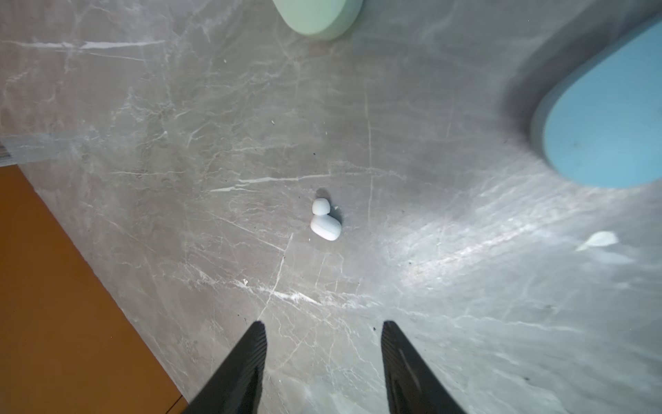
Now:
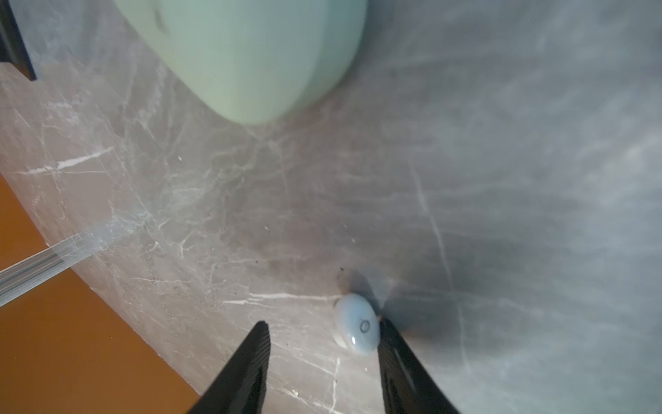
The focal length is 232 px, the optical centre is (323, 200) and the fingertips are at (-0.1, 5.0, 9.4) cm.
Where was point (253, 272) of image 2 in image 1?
[249, 159]
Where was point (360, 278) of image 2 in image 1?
[323, 161]
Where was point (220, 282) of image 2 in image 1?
[215, 170]
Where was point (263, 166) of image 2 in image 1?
[286, 76]
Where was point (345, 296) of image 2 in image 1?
[310, 176]
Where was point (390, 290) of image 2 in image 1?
[339, 169]
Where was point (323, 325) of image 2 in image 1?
[289, 203]
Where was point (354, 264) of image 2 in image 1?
[322, 150]
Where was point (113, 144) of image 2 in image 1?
[166, 38]
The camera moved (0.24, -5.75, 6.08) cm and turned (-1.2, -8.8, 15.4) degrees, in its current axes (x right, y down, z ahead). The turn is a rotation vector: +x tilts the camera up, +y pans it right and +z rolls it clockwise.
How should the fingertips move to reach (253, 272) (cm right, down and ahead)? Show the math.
Same point in image 1: (249, 159)
Lens distortion: small, but non-square pixels can throw off triangulation
Depth ≈ 12.6 cm
Right of the camera ≈ -3.8 cm
Down from the camera ≈ 3.7 cm
From the fingertips = (right, down, depth) - fingertips = (-3.8, 3.7, 12.6) - (-0.1, 5.0, 9.4) = (-3.7, -1.3, 3.2) cm
Between the fingers? no
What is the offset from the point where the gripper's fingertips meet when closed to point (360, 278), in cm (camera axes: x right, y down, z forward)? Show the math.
Same point in image 1: (323, 161)
Lens distortion: small, but non-square pixels can throw off triangulation
Depth ≈ 8.9 cm
Right of the camera ≈ 1.4 cm
Down from the camera ≈ 2.8 cm
From the fingertips = (right, down, depth) - fingertips = (1.4, 2.8, 8.9) - (-0.1, 5.0, 9.4) = (1.5, -2.2, -0.5) cm
Between the fingers? no
